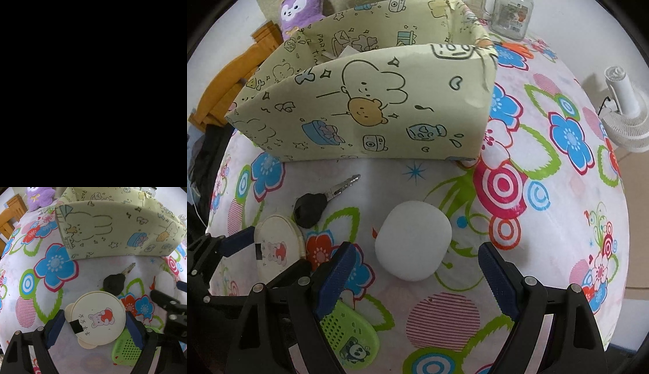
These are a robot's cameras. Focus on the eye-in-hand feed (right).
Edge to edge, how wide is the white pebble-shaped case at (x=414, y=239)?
About 4.7 centimeters.
